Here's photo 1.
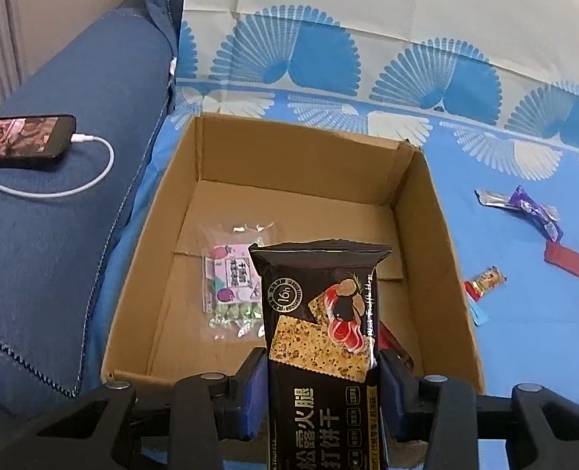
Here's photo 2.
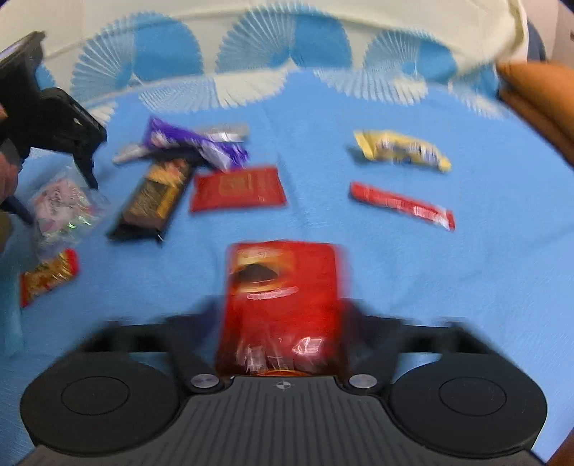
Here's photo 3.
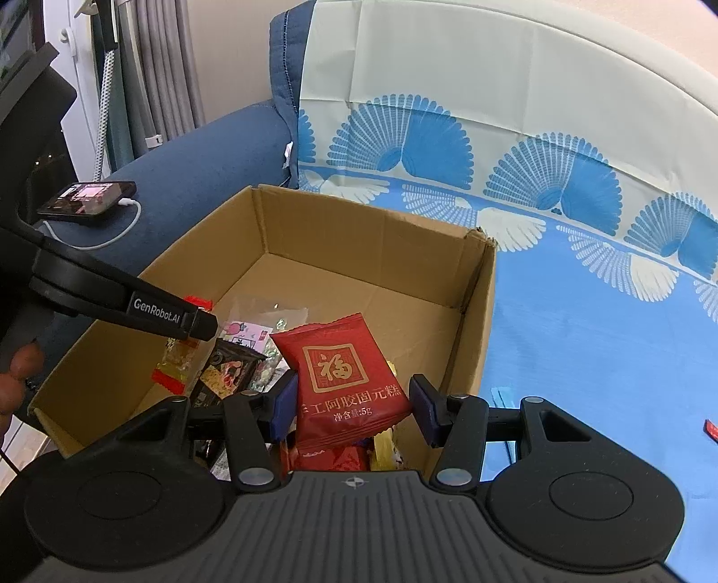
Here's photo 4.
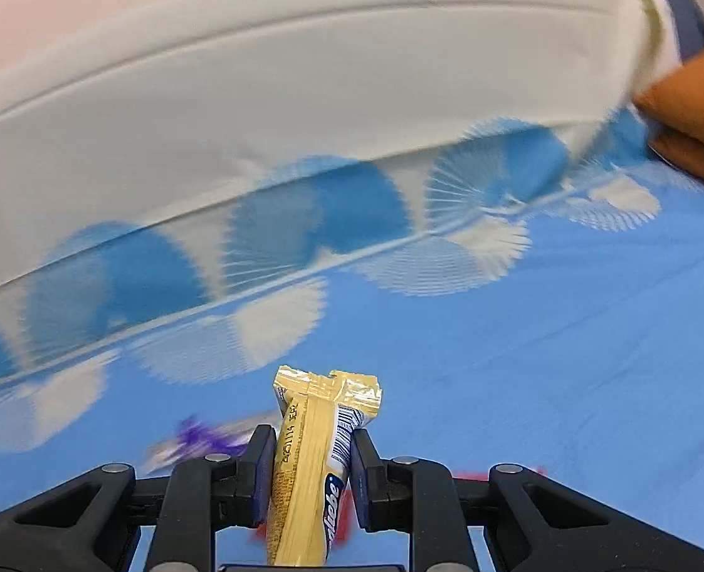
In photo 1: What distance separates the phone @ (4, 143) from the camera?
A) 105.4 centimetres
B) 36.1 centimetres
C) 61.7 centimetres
B)
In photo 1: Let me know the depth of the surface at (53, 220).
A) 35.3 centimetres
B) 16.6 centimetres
A)
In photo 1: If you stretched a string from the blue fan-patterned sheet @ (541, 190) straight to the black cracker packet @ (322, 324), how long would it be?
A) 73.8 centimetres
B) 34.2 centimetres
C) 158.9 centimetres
A)
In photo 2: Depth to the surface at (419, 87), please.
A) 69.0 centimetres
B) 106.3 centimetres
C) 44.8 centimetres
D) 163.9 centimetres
C)
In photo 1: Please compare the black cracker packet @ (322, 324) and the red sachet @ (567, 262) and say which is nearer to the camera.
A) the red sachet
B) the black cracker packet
B)
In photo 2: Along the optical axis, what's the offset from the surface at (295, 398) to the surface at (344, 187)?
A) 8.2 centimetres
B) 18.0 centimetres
B)
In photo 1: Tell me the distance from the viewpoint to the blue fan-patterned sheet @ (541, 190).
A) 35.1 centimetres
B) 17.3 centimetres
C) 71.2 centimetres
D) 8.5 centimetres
C)
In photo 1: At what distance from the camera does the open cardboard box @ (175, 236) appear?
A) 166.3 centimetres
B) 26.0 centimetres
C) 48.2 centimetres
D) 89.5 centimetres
C)
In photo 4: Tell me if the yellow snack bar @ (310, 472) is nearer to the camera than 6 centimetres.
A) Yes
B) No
B)
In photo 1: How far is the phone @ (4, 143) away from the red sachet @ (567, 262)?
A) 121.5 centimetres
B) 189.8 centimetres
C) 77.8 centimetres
C)
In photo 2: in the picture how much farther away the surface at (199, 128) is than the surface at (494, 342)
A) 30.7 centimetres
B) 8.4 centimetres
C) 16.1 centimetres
C)
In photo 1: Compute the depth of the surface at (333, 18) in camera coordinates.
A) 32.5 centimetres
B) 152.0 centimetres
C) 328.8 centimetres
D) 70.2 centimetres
D)
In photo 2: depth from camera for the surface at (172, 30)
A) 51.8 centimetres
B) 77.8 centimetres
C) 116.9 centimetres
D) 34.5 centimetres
D)
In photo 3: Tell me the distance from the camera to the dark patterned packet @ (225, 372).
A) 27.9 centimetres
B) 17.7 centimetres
A)
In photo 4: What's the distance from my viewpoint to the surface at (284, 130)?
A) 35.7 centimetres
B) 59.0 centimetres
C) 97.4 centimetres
B)
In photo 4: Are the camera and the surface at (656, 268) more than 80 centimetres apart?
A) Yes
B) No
B)
